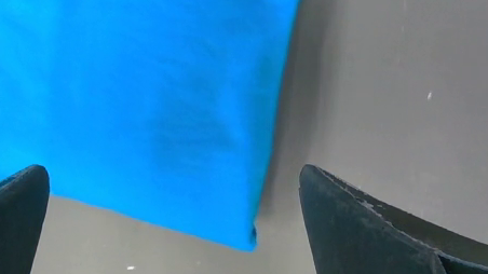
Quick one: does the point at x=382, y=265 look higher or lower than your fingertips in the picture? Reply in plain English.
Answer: In the picture, the point at x=382, y=265 appears lower than the fingertips.
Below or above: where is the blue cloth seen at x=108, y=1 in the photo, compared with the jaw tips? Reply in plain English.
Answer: In the photo, the blue cloth seen at x=108, y=1 is above the jaw tips.
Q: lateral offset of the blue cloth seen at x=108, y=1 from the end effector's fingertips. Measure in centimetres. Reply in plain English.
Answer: To line the gripper up with the blue cloth seen at x=108, y=1, it needs to move 3.8 centimetres to the left.
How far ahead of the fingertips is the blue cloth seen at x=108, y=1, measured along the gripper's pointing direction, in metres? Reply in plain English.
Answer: The axial distance from the jaws to the blue cloth seen at x=108, y=1 is 0.122 metres.
